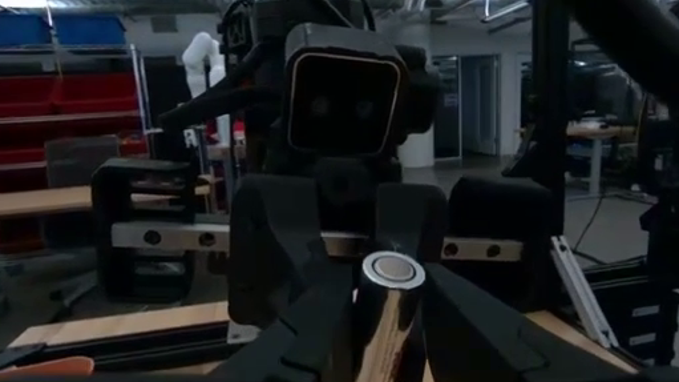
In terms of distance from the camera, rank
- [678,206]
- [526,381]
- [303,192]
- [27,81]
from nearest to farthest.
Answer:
[526,381] → [303,192] → [678,206] → [27,81]

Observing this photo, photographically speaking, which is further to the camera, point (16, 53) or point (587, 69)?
point (587, 69)

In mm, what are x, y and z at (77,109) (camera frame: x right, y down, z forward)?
(-1914, -591, 3173)

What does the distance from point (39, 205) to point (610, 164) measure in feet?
16.18

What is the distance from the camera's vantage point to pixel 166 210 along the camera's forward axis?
6.94 inches

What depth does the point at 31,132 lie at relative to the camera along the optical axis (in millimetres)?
3122

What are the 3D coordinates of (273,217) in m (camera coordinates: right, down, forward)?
(-0.022, 0.009, 0.146)

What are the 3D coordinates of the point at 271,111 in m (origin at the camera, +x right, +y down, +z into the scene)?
(-0.038, -0.045, 0.246)

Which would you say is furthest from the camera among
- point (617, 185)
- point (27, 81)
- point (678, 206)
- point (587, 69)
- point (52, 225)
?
point (587, 69)

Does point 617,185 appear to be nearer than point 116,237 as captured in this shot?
No

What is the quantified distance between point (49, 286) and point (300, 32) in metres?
3.64

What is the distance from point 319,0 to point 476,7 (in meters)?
5.83

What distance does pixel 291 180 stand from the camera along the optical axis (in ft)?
0.52

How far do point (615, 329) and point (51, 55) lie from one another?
12.826ft

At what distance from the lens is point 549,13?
0.54 m

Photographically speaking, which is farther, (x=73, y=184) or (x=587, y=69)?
(x=587, y=69)

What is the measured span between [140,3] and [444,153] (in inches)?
148.24

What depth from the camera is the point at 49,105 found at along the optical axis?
3110 mm

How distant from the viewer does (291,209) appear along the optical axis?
0.15m

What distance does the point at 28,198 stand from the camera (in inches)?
103.06

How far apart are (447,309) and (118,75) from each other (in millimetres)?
3755

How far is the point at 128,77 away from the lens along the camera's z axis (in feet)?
10.92

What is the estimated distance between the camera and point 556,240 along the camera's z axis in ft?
1.93
